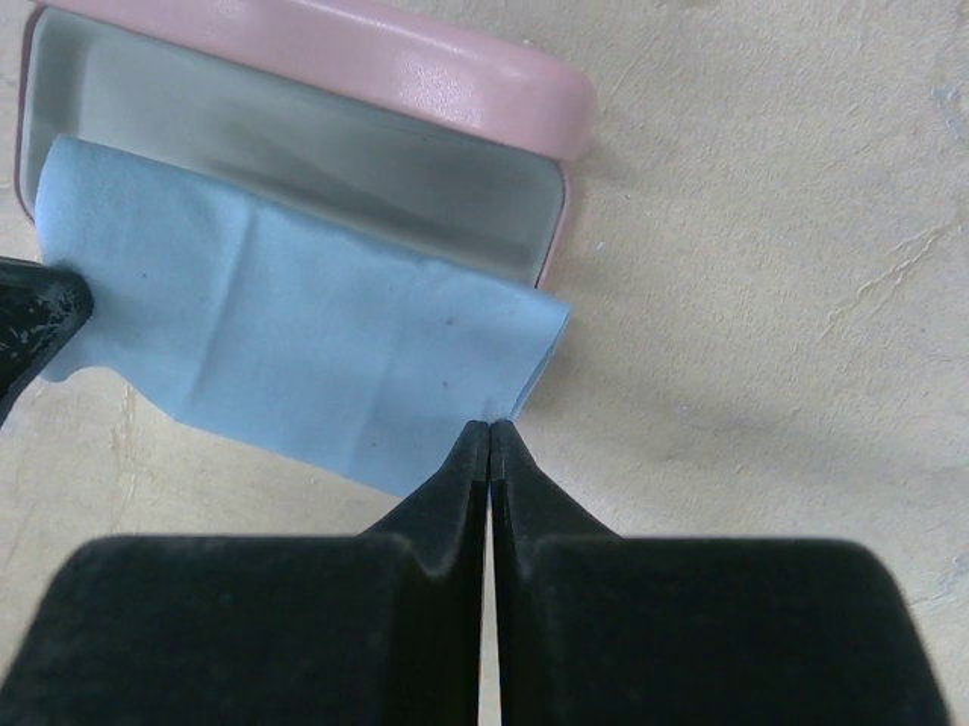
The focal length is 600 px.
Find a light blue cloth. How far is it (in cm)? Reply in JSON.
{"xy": [277, 328], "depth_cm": 15.1}
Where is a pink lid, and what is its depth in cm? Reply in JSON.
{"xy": [418, 67], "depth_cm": 9.2}
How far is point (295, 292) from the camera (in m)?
0.150
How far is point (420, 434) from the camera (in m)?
0.155
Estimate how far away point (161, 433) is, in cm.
21.2
